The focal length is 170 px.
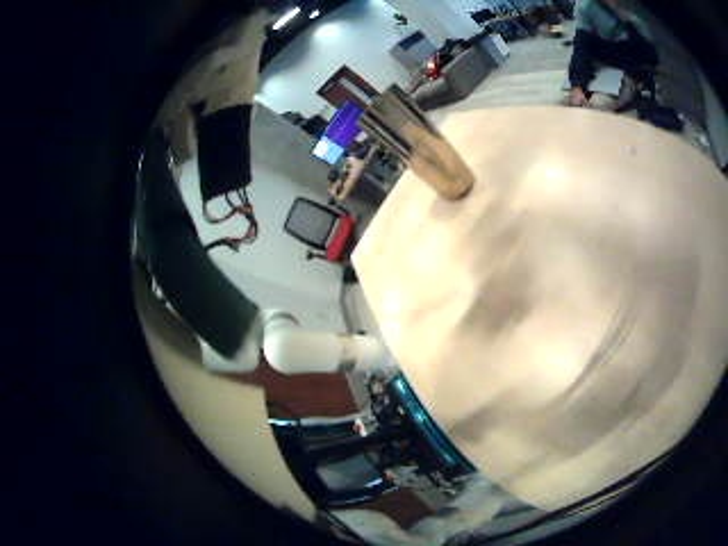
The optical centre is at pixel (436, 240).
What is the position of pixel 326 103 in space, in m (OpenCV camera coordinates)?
(-2.179, -2.692, 2.363)

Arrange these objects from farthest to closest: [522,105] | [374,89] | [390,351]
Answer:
[374,89]
[522,105]
[390,351]

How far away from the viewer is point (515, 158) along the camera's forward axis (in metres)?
0.350

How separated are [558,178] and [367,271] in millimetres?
588

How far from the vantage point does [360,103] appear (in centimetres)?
274.8

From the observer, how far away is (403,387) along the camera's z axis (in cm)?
34.7

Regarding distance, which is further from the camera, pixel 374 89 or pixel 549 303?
pixel 374 89

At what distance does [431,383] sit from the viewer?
26.7 centimetres

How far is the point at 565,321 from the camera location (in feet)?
0.621

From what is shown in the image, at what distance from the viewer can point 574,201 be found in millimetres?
238

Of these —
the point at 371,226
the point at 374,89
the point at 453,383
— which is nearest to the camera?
the point at 453,383

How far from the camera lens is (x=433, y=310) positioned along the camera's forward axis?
1.096ft

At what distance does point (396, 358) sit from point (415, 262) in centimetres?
23.4

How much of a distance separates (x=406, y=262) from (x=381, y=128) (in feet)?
1.033

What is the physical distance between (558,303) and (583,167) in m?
0.253

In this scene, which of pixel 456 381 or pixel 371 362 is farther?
pixel 371 362

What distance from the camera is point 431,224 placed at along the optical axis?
43.9 cm

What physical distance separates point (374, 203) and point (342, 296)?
140.0 centimetres

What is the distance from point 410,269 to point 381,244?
0.622 ft

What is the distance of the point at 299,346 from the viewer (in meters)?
0.232

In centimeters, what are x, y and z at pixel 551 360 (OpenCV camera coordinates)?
(16.0, 16.8, 17.7)

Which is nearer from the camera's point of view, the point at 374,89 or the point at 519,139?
the point at 519,139

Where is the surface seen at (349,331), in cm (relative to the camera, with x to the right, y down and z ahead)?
(-104.4, 107.5, 173.5)
